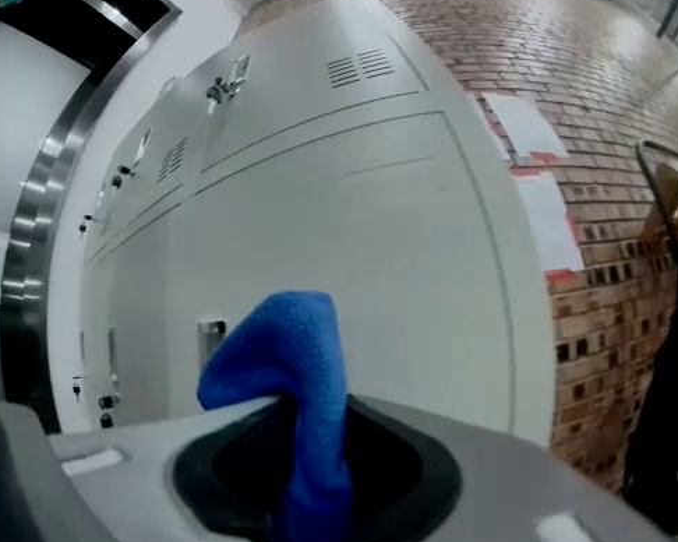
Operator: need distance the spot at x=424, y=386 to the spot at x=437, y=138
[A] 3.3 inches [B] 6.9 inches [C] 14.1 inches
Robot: [B] 6.9 inches
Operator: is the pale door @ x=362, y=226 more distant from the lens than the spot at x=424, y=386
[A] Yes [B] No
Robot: [A] Yes
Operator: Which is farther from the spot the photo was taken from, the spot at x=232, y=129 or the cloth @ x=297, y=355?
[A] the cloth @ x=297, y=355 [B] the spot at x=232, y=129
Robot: [B] the spot at x=232, y=129
